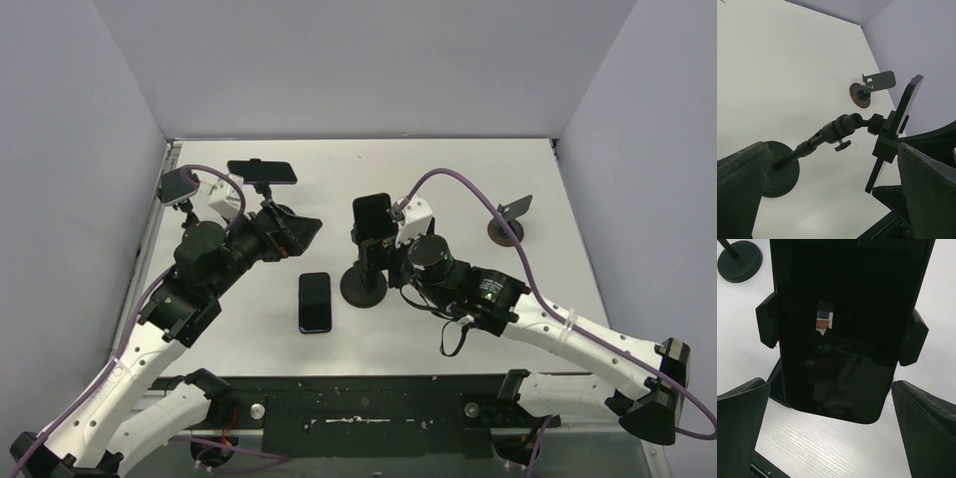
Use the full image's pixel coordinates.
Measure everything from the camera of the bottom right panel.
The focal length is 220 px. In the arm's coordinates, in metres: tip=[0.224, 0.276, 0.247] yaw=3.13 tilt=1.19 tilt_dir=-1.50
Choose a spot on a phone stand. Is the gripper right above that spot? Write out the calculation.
Phone stand: pixel (767, 321)
Going straight down, the gripper lands at: (829, 383)
Offset right in the image ≈ -0.022 m
Offset up in the image ≈ 0.024 m
Image right, in the arm's axes = (cos(yaw), sin(yaw)) = (cos(3.13), sin(3.13)) = (-1.000, 0.012)
Image up, in the arm's axes = (-sin(yaw), cos(yaw)) = (-0.012, -1.000)
Move = offset right * image right + offset up * image up = -0.022 * (-1.000, 0.012) + 0.024 * (-0.012, -1.000) = (0.022, -0.024) m
Target = tip + move = (0.224, 0.276) + (0.022, -0.024) = (0.246, 0.252) m
Length of the move = sqrt(0.022^2 + (-0.024)^2) = 0.033 m
Lined up (within 0.02 m)? 0.033 >= 0.02, so no
